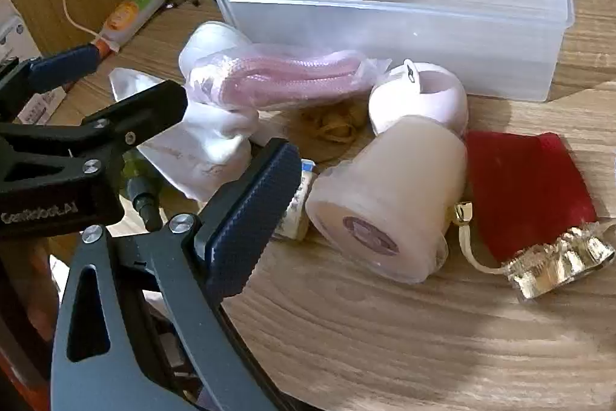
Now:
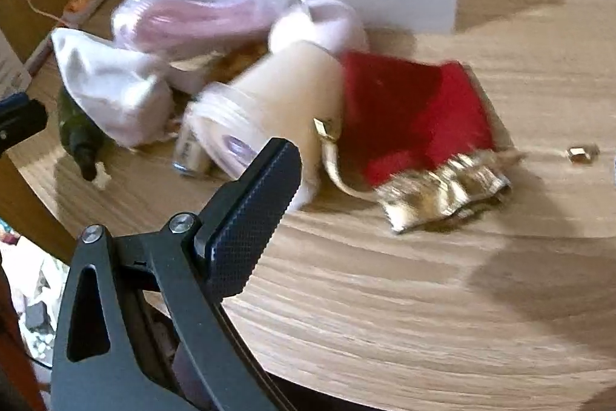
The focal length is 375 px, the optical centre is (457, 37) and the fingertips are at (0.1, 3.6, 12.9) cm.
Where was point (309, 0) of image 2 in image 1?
[415, 67]
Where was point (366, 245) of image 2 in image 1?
[483, 311]
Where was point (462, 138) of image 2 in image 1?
[573, 211]
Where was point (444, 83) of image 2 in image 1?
[547, 157]
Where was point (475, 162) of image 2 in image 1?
[586, 234]
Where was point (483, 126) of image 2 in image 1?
[587, 199]
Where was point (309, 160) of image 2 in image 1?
[440, 241]
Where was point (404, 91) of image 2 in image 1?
[520, 169]
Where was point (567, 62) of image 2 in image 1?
out of view
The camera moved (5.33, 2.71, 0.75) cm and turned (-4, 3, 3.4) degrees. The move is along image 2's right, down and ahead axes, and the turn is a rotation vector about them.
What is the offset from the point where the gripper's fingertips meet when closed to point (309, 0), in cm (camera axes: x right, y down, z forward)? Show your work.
Same point in image 1: (415, 67)
Lens distortion: too large to triangulate
Estimated depth ≈ 22.5 cm
Right of the camera ≈ -9.4 cm
Down from the camera ≈ -2.4 cm
Offset = (right, down, depth) - fingertips = (-9.4, -2.4, 22.5) - (0.1, 3.6, 12.9) = (-9.5, -6.0, 9.6) cm
Between the fingers? no
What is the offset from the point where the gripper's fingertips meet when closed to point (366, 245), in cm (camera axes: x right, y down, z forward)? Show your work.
Same point in image 1: (483, 311)
Lens distortion: too large to triangulate
Estimated depth ≈ 15.0 cm
Right of the camera ≈ -4.2 cm
Down from the camera ≈ 9.5 cm
Offset = (right, down, depth) - fingertips = (-4.2, 9.5, 15.0) - (0.1, 3.6, 12.9) = (-4.3, 5.9, 2.1) cm
Between the fingers? no
